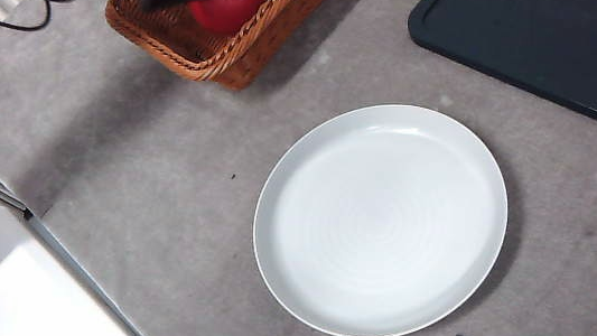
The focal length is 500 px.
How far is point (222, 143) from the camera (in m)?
0.472
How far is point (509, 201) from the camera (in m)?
0.354
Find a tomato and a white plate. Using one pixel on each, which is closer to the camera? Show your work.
Tomato: at (222, 15), depth ≈ 46.8 cm
White plate: at (381, 220), depth ≈ 37.9 cm
Comparison: 37.9 < 46.8
Closer to the camera: white plate
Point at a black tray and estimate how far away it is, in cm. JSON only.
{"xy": [556, 31], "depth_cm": 38.6}
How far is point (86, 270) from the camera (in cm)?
47.2
